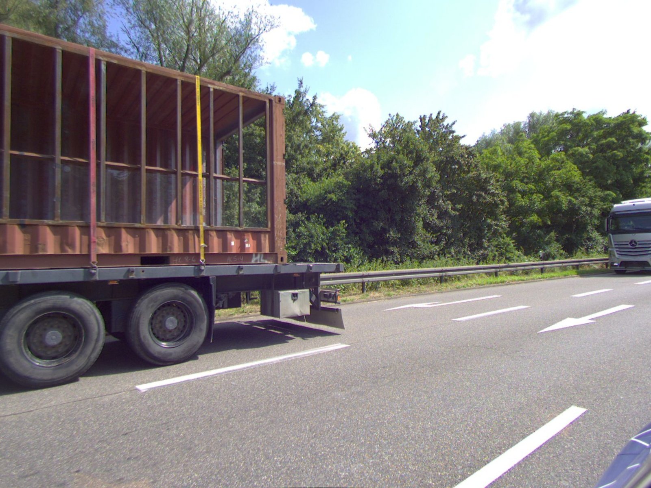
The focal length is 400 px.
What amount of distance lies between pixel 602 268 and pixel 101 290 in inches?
994

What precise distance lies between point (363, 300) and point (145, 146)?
690 centimetres

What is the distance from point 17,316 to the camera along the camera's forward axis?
4460 millimetres

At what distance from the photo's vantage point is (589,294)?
12.0 meters

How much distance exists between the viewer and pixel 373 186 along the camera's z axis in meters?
17.0

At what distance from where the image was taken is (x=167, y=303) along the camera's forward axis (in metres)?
5.23

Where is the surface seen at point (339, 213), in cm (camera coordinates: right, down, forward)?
(60, -120, 1670)

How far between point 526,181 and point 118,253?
32294 millimetres

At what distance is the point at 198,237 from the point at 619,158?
41.7 m

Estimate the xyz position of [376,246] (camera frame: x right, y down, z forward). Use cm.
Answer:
(233, 10, 1860)

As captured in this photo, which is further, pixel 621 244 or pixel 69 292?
pixel 621 244

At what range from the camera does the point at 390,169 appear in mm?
17503

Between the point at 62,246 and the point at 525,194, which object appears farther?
the point at 525,194

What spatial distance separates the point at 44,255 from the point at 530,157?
31.6 m

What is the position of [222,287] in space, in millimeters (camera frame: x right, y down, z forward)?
(-1609, 654, 6291)

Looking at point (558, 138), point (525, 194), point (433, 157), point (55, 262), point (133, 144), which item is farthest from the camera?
point (558, 138)

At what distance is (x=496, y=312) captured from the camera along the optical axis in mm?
8873

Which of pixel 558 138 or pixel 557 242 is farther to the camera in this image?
pixel 558 138

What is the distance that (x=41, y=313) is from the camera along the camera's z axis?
4.39 m

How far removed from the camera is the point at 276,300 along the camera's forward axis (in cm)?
656

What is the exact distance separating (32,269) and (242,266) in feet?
8.14

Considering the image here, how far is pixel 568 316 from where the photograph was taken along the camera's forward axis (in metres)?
8.33

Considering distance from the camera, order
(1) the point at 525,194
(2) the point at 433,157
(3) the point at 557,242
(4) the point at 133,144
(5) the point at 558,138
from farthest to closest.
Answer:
(5) the point at 558,138, (1) the point at 525,194, (3) the point at 557,242, (2) the point at 433,157, (4) the point at 133,144
